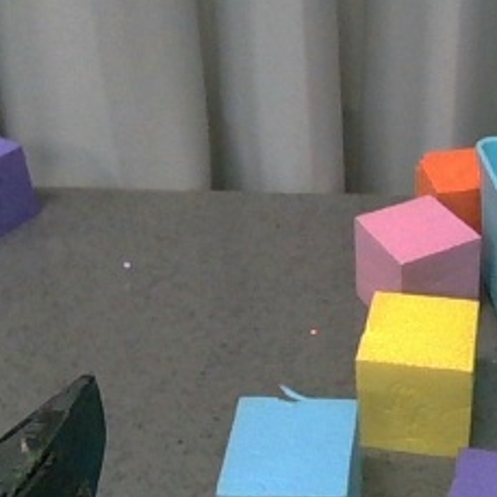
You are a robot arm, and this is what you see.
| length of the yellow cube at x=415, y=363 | 0.083 m. |
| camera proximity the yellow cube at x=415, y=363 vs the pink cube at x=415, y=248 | The yellow cube. |
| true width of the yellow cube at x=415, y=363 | 0.057 m. |
